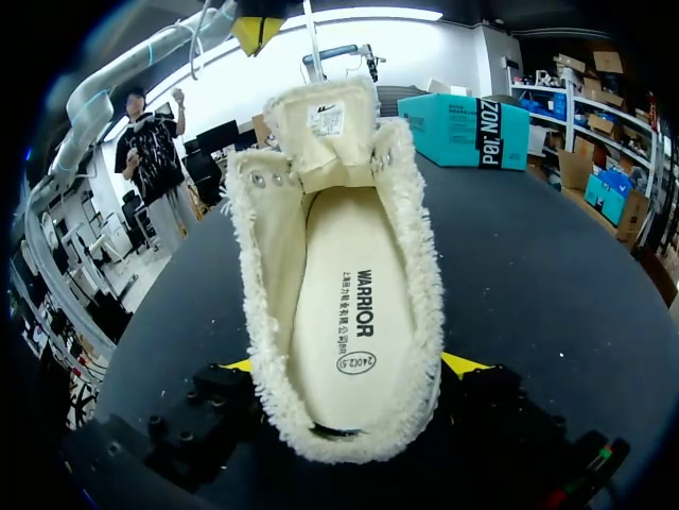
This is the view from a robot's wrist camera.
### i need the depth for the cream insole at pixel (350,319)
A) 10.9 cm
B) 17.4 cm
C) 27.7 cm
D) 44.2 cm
A

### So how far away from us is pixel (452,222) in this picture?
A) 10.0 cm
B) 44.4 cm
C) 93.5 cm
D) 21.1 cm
D

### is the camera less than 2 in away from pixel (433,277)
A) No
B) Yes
A

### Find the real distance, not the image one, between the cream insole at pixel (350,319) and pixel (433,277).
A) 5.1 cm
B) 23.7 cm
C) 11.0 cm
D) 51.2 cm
A

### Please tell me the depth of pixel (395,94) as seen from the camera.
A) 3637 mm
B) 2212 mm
B

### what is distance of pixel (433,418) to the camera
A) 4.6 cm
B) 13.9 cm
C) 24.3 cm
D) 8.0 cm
D

